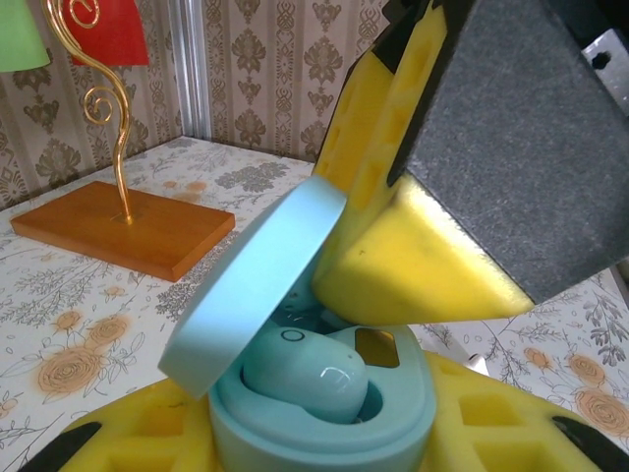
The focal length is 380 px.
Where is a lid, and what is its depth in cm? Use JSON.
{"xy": [252, 277], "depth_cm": 5.0}
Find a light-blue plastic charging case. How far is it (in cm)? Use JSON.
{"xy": [262, 433], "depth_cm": 5.2}
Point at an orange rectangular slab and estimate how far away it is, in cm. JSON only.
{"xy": [171, 233], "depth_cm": 41.9}
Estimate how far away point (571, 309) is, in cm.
38.1
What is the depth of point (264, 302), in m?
0.050
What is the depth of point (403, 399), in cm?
6.0
